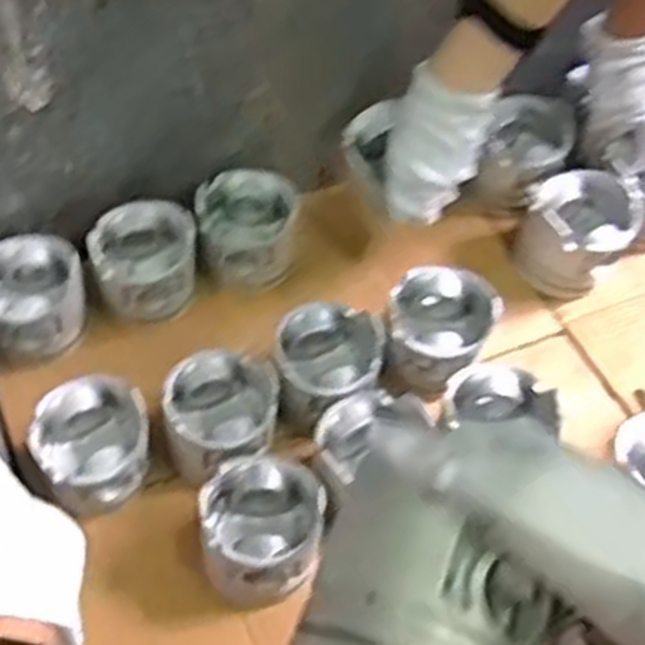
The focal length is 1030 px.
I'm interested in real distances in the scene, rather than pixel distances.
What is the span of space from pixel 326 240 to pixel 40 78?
0.34 m

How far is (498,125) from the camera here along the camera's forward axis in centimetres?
102.9

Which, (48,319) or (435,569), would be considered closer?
(435,569)

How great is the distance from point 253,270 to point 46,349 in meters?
0.20

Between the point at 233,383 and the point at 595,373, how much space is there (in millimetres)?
328

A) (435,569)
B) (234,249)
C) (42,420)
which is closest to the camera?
(435,569)

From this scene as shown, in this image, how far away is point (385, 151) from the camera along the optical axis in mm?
917

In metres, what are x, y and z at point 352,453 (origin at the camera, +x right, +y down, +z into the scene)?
(0.023, 0.105, 0.836)

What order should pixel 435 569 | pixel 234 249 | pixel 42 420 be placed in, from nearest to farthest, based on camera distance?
pixel 435 569 → pixel 42 420 → pixel 234 249

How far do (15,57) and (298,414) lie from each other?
0.37 m

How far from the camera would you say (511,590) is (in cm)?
39.7

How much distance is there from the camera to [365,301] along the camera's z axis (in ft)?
3.22

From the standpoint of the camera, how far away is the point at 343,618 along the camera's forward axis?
384 millimetres

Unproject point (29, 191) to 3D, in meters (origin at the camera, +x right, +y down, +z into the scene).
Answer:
(-0.262, -0.117, 0.895)

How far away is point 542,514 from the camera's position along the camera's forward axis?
1.195 feet

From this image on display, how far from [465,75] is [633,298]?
0.995 feet

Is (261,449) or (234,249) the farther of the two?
(234,249)

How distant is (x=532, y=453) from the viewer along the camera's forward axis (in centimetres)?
37.7

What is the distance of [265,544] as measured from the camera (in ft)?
2.52

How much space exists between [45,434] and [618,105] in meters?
0.60

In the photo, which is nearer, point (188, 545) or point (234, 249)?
point (188, 545)

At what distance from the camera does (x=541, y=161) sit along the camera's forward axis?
100.3 centimetres

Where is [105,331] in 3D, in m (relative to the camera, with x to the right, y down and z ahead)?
(-0.205, 0.009, 0.956)
